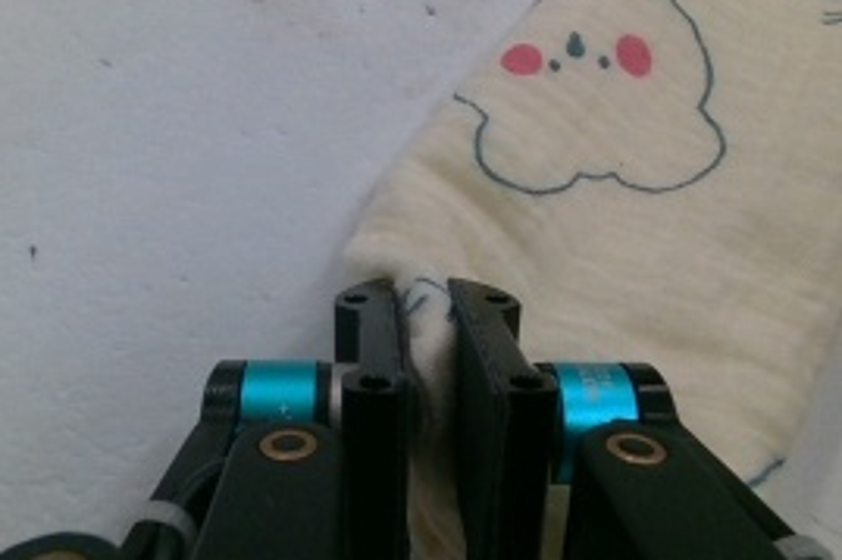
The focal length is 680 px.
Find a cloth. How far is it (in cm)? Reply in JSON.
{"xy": [643, 176], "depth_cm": 13.0}
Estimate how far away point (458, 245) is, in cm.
11.2
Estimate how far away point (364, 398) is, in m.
0.07
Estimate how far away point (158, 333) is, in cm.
11.8
